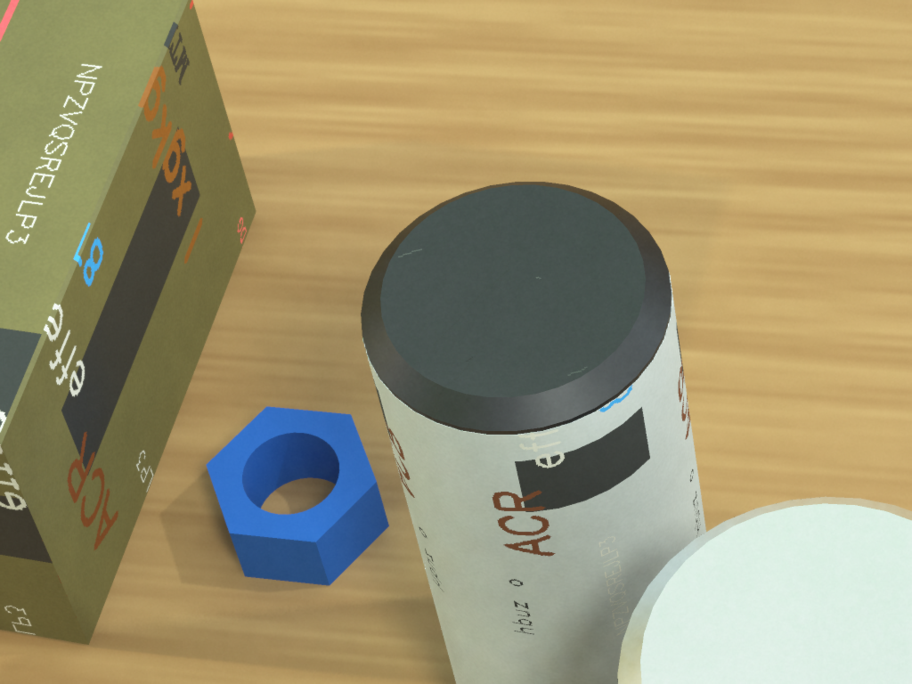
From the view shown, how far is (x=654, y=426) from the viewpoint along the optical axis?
553 millimetres

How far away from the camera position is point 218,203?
0.72 meters

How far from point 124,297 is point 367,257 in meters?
0.08

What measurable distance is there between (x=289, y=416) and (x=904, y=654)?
20.7cm

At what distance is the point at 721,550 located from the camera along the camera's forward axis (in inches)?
20.67

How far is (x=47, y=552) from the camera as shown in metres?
0.65

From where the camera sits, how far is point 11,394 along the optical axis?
62.4 cm

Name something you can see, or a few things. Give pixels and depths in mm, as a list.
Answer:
- nut (286, 460): 689 mm

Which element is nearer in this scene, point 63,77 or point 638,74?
point 63,77

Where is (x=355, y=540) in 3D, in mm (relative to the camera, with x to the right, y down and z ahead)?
(-21, 41, 676)

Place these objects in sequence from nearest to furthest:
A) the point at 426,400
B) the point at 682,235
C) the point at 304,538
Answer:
the point at 426,400 < the point at 304,538 < the point at 682,235

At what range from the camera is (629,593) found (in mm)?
581

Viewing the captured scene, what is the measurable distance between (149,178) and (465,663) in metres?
0.13

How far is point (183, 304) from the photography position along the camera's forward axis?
703 mm

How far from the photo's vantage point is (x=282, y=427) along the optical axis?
683 millimetres

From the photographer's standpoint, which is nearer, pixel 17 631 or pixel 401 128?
pixel 17 631

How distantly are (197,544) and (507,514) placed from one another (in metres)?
0.15

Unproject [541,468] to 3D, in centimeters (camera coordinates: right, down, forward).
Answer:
(1.4, 2.1, 54.4)
